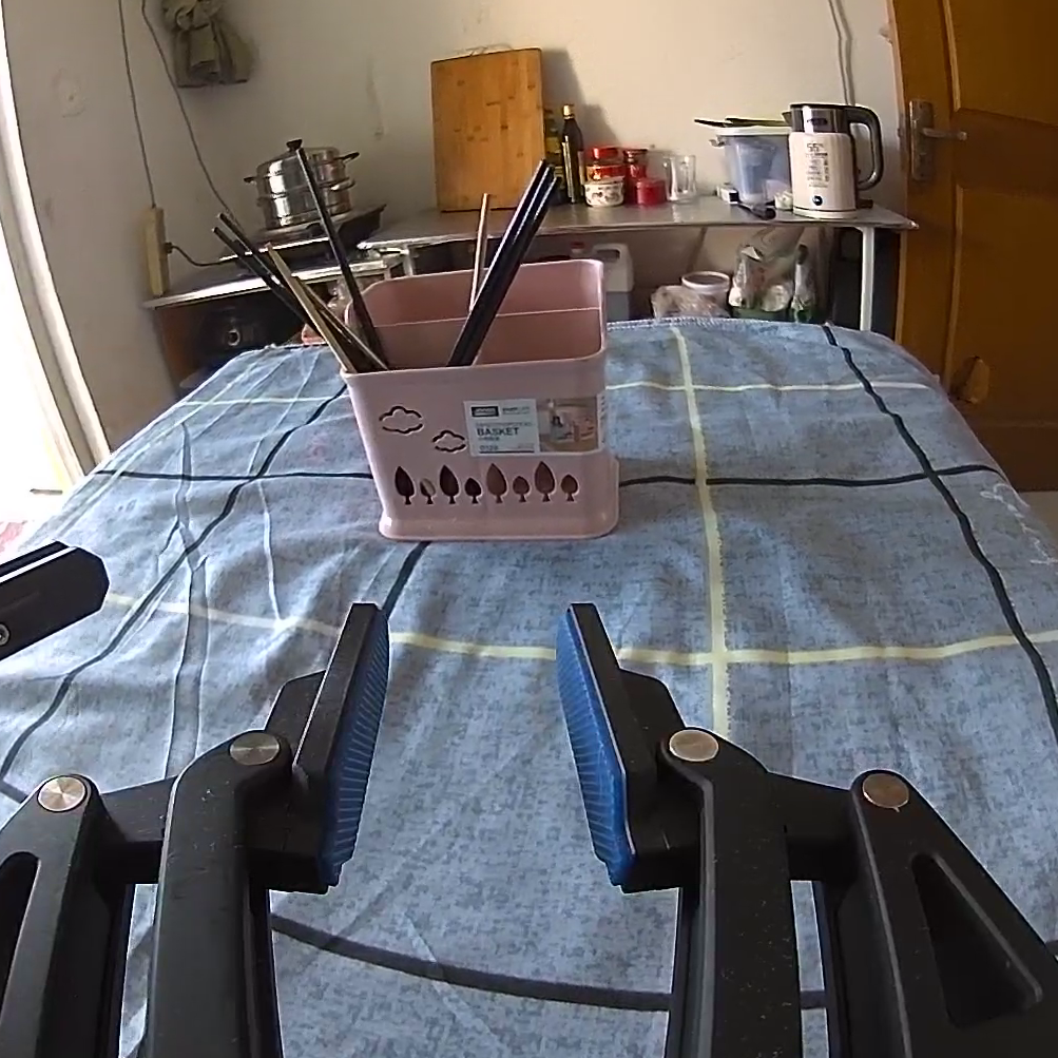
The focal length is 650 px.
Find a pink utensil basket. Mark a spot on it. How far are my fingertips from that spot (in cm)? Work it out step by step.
Where the fingertips would meet: pixel (472, 641), depth ~ 12.9 cm
Pink utensil basket: pixel (498, 445), depth ~ 35.8 cm
Ahead = object depth - fingertip depth = 35.8 - 12.9 = 22.9 cm
Right of the fingertips ~ 1.6 cm
Down from the fingertips ~ -4.5 cm
Straight-line distance = sqrt(ahead**2 + right**2 + down**2) = sqrt(22.9**2 + 1.6**2 + (-4.5)**2) = 23.4 cm
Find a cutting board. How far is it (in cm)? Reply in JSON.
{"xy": [485, 98], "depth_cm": 152.1}
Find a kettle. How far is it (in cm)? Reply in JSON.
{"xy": [820, 146], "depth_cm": 102.9}
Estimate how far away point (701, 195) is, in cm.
151.0
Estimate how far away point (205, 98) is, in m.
1.637
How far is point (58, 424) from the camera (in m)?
1.427
